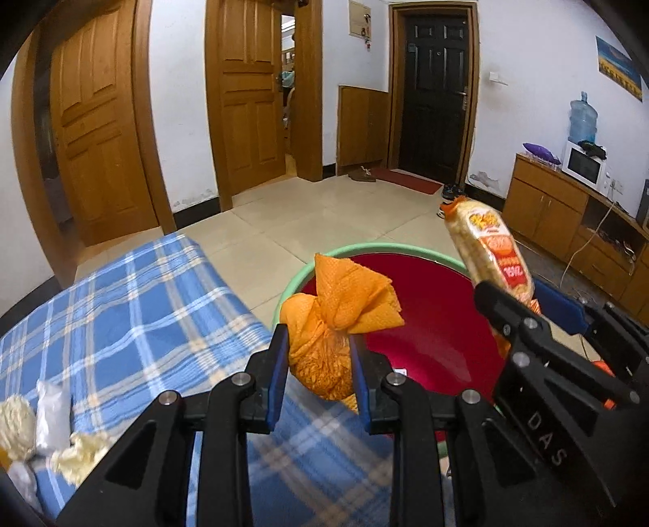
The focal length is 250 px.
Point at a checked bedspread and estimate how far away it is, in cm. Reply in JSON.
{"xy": [122, 307], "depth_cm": 19.7}
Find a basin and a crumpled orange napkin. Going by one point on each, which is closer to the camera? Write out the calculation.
Basin: pixel (292, 283), depth ≈ 24.7 cm
Crumpled orange napkin: pixel (336, 324), depth ≈ 10.4 cm
Compare the depths: 10.4 < 24.7
Closer: crumpled orange napkin
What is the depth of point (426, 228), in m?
1.471
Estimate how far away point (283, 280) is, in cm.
110.3
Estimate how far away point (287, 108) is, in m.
2.108
